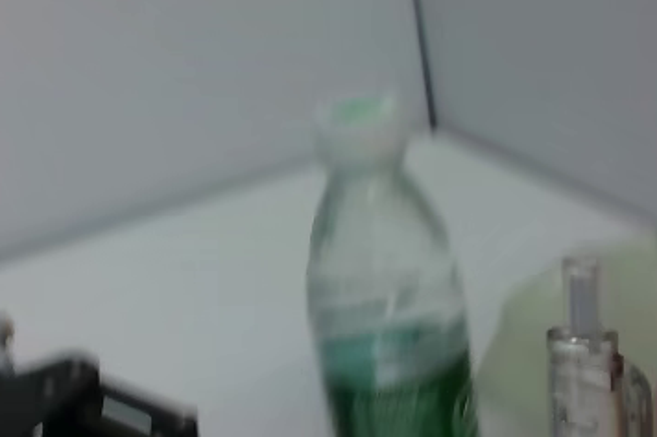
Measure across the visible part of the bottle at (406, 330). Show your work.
True size ≈ 5.7 cm
Endpoints: (316, 346), (465, 321)
Apparent size = √((465 - 316)² + (346 - 321)²) = 151 px
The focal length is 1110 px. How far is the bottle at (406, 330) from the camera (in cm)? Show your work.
Depth = focal length × true size / apparent size = 1110 × 5.7 / 151 = 41.9 cm
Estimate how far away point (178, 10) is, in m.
0.833
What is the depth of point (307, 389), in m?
0.581
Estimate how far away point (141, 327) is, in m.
0.684
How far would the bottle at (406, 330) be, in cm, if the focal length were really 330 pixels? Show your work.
Depth = focal length × true size / apparent size = 330 × 5.7 / 151 = 12.5 cm
